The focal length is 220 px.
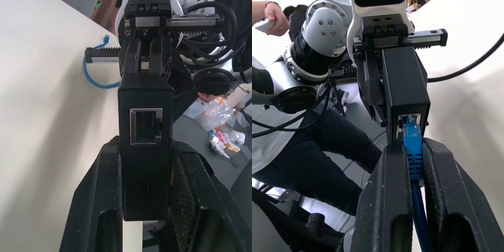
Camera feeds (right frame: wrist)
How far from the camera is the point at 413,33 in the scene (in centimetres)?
18.1

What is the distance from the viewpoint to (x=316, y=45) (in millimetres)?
273

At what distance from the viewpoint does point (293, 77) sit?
316 mm

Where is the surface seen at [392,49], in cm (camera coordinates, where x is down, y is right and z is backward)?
(-4.4, 0.8, -12.9)

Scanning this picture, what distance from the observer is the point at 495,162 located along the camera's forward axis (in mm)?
214

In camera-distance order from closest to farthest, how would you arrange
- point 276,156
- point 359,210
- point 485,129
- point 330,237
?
point 359,210 → point 485,129 → point 330,237 → point 276,156

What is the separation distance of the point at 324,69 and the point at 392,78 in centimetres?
22.6

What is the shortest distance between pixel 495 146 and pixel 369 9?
179 mm

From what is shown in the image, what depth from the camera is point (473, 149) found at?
23.9cm

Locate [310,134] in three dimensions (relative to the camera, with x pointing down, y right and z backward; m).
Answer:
(0.029, -0.247, -0.834)

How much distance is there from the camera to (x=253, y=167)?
29.10 inches

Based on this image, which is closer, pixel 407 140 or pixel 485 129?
pixel 407 140

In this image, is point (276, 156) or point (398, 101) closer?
point (398, 101)

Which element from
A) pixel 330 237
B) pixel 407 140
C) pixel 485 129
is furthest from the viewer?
pixel 330 237

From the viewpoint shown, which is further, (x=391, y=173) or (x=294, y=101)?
(x=294, y=101)

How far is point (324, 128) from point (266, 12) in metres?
0.46

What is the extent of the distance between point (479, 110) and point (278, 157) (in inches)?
26.62

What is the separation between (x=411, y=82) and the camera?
11.2cm

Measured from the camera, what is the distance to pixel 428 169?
74 millimetres

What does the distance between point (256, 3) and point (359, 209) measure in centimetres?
100.6

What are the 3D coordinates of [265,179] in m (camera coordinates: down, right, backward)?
(0.188, -0.389, -0.788)

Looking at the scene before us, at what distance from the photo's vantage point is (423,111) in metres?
0.11
